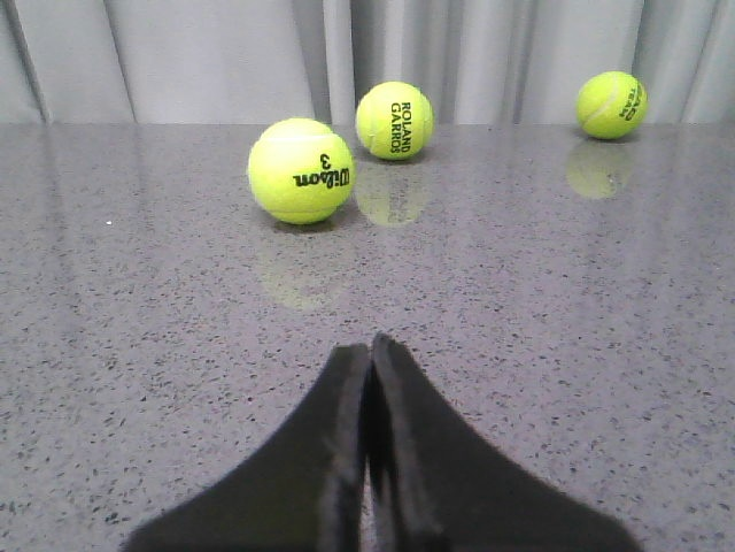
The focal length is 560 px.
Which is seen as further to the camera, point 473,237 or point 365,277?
point 473,237

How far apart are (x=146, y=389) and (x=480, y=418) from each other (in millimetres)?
133

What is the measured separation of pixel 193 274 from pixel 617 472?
22.8 cm

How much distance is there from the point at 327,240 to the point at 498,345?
0.460ft

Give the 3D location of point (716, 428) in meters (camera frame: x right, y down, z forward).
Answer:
(0.129, 0.066, 0.210)

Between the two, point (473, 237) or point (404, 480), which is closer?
point (404, 480)

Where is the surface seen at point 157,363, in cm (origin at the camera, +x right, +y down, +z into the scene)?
(-9.0, 4.9, 24.3)

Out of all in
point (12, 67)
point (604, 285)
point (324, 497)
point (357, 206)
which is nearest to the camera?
point (324, 497)

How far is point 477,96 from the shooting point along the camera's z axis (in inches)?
24.80

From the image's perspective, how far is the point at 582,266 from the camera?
1.070ft

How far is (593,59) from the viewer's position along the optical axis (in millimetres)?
619

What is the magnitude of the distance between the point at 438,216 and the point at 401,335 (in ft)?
0.48

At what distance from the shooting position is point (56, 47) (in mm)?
584

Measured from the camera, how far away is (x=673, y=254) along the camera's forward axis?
1.116 ft

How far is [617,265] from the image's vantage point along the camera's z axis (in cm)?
32.8

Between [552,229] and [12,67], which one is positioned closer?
[552,229]

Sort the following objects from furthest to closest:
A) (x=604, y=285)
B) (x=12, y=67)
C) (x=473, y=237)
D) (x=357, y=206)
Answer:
(x=12, y=67), (x=357, y=206), (x=473, y=237), (x=604, y=285)

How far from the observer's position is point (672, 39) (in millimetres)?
609

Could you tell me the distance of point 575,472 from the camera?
0.19 m

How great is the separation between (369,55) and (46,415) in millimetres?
510

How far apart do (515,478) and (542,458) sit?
141 mm

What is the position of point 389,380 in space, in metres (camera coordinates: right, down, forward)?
(0.004, 0.023, 0.100)

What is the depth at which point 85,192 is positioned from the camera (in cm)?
43.4
